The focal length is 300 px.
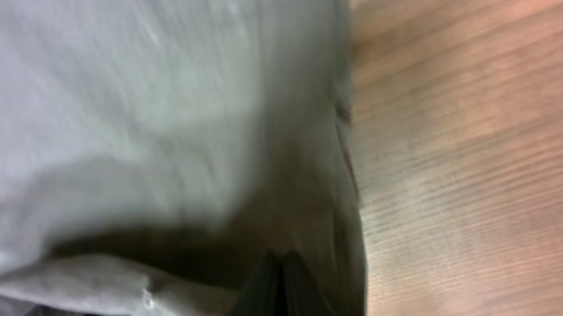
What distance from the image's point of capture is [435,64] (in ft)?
0.38

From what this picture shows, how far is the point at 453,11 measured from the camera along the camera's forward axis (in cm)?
10.6

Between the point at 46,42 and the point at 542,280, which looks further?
the point at 542,280

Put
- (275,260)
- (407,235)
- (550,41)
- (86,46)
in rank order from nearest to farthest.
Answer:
(275,260) < (550,41) < (86,46) < (407,235)

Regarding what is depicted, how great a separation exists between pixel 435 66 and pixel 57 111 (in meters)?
0.17

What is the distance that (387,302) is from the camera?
0.17m

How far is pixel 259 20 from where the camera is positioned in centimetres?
11.3

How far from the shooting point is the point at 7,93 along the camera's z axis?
5.53 inches

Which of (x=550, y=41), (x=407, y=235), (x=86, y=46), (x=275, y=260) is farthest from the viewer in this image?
(x=407, y=235)

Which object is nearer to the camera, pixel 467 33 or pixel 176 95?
pixel 467 33

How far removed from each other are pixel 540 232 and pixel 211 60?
0.17m

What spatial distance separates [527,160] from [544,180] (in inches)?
0.52

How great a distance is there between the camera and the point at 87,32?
0.12m

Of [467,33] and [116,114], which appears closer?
[467,33]

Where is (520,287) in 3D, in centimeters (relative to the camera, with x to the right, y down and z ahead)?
(12.3, 6.7, 15.4)

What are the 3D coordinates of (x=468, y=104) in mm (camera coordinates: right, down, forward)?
(74, -21, 119)

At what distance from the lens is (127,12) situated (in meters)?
0.12

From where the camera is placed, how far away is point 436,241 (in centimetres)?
14.9

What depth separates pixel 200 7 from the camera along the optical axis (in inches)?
4.51

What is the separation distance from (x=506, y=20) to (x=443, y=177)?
2.54 inches

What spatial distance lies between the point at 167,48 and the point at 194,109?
27 millimetres

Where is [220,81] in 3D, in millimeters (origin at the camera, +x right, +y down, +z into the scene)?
(-25, -32, 124)

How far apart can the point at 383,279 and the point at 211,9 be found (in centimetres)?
15.6
